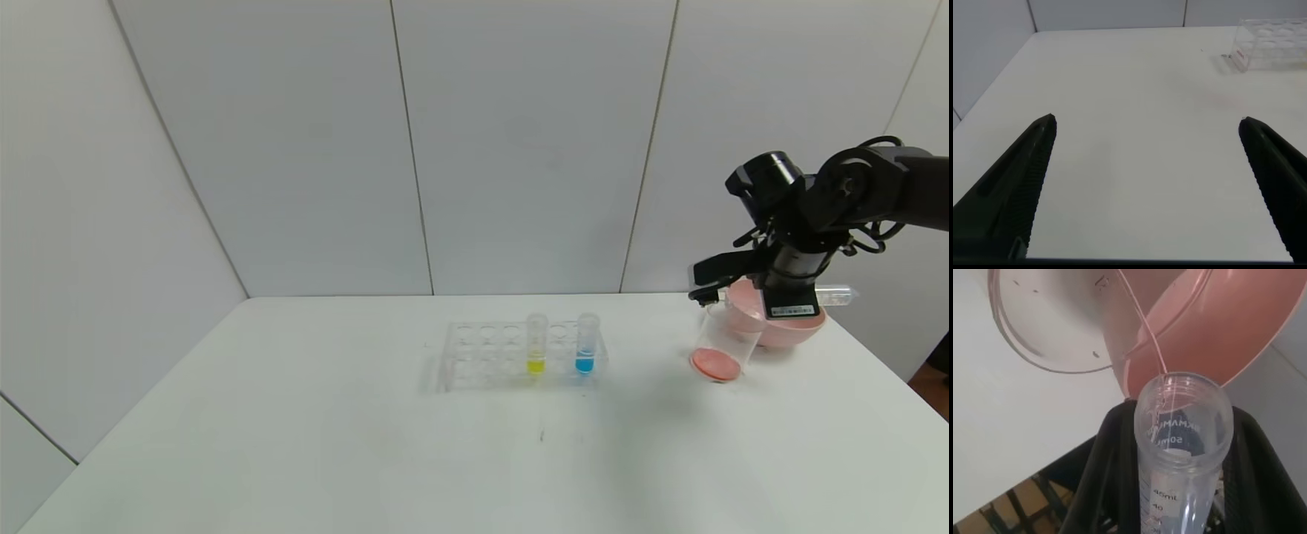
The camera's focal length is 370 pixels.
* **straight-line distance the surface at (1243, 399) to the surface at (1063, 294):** 15.0 in
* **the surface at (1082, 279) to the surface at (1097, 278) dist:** 0.4 in
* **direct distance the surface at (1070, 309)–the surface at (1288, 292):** 6.1 in
